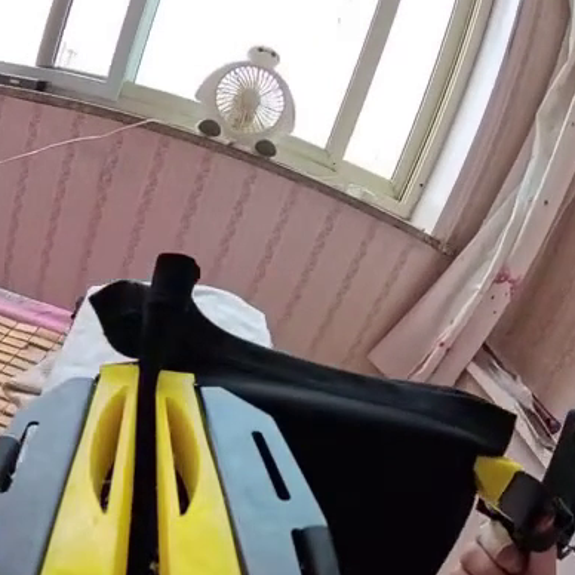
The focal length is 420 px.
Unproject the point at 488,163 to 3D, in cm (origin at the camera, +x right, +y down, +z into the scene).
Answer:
(75.5, -46.2, 149.5)

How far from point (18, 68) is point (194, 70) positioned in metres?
0.662

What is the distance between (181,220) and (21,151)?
620 mm

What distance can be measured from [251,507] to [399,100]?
187.0 cm

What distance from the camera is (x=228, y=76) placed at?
51.82 inches

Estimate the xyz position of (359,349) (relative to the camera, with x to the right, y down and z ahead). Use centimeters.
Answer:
(30.1, 24.2, 174.3)

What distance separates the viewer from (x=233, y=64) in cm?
129.3

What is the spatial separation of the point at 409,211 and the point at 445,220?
224 millimetres

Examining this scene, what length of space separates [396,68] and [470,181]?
1.758ft

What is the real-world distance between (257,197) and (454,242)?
757 millimetres

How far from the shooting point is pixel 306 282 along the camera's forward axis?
5.221 ft

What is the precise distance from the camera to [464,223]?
1569 millimetres

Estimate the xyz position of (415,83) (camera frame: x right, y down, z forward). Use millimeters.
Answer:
(566, -834, 1666)

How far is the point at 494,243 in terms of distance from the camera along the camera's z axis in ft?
4.769

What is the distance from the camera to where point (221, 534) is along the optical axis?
6.7cm

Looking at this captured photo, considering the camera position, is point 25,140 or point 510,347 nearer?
point 25,140

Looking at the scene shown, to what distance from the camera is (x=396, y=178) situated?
1788mm

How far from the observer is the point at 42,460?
0.231ft

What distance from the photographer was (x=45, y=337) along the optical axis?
683 millimetres

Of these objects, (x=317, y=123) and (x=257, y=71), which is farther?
(x=317, y=123)

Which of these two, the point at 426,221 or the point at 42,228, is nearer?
the point at 42,228
